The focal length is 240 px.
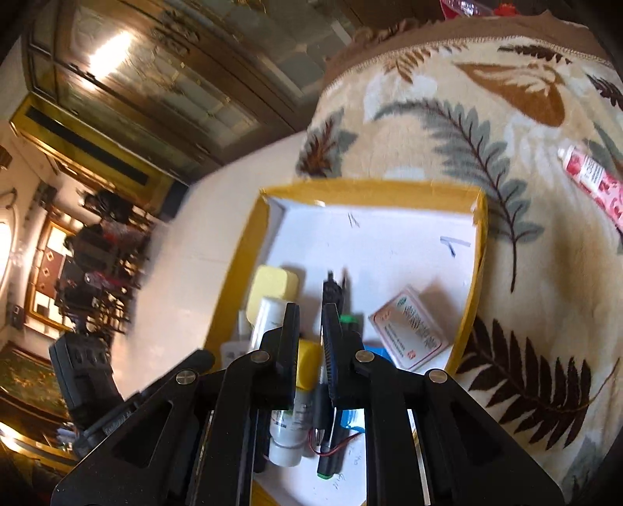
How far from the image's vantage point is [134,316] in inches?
96.21

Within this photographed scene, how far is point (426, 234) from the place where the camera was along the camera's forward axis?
165mm

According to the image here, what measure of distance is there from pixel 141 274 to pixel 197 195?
1660mm

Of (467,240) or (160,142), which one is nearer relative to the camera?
(467,240)

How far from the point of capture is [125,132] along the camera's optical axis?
4.941ft

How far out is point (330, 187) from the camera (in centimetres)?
20.1

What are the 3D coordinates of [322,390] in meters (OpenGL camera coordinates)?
(0.009, -0.098, -0.155)

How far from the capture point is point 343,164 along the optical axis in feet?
0.828

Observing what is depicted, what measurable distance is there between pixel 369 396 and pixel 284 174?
1.202m

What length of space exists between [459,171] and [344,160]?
0.432 ft

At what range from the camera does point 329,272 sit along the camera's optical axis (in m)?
0.214

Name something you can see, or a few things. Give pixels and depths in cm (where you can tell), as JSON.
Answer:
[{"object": "red-and-white tube", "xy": [592, 175]}, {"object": "black pen", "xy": [331, 295], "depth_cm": 18.7}]

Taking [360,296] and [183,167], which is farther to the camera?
[183,167]

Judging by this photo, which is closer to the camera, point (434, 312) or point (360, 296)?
point (434, 312)

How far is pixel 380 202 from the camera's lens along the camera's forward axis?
18.7 centimetres

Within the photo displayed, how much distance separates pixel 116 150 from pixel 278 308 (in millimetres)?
2754

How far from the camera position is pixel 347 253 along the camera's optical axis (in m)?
0.208

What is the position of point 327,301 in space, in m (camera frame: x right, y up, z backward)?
(0.014, -0.037, -0.187)
